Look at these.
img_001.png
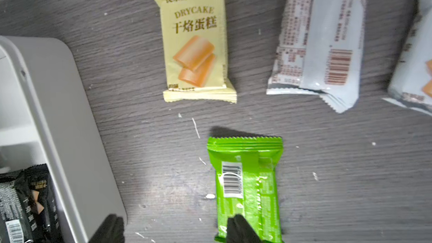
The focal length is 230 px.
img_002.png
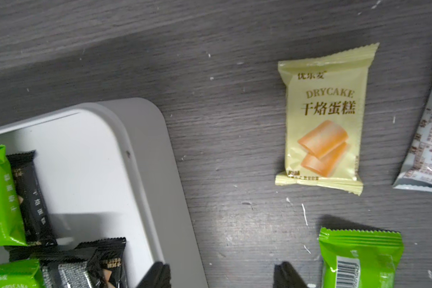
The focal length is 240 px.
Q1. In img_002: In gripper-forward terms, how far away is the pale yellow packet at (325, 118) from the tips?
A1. Estimated 0.072 metres.

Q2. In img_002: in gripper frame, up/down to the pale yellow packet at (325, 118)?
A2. Jog 0.033 metres up.

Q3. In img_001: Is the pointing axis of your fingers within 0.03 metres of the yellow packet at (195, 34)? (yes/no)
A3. No.

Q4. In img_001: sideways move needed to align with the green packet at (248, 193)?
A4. Around 0.048 metres right.

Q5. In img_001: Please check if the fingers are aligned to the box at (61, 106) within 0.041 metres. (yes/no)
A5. No.

